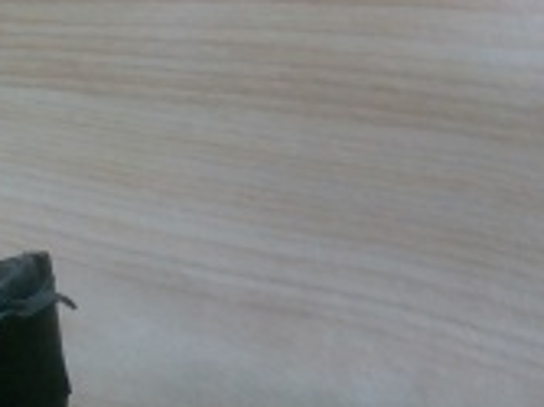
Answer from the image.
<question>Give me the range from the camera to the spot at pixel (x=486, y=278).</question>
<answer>11.4 cm</answer>
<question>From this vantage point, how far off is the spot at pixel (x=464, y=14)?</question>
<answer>14.6 cm</answer>
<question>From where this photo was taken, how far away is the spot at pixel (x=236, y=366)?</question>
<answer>11.4 cm</answer>
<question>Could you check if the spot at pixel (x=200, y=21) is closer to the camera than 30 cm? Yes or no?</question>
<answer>yes</answer>
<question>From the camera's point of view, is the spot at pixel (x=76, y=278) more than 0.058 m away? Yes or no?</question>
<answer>yes</answer>
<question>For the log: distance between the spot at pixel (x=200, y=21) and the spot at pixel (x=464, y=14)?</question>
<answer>5.6 cm</answer>
